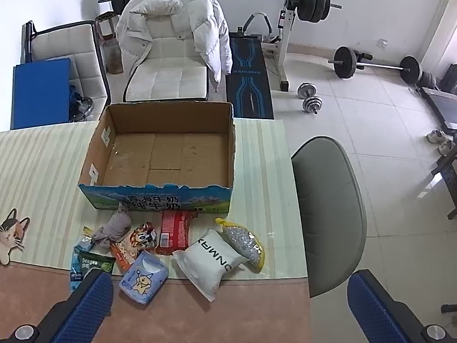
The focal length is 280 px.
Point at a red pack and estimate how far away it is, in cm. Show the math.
Location: (175, 230)
Edges: (170, 253), (178, 210)
Size in pixels = sqrt((178 - 170)^2 + (253 - 210)^2) = 44 px
Actual size: about 9.6 cm
Depth = focal length * actual size / size in pixels = 280 * 9.6 / 44 = 61.1 cm
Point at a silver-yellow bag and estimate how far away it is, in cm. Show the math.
Location: (244, 242)
Edges: (222, 218), (263, 264)
Size in pixels = sqrt((263 - 222)^2 + (264 - 218)^2) = 62 px
Actual size: about 12.9 cm
Depth = focal length * actual size / size in pixels = 280 * 12.9 / 62 = 58.3 cm
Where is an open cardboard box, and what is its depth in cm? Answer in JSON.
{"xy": [159, 196], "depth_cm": 57.7}
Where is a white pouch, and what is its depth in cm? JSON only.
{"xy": [212, 263], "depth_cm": 52.6}
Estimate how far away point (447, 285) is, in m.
1.211
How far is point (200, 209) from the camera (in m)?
0.630
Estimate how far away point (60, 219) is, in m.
0.613
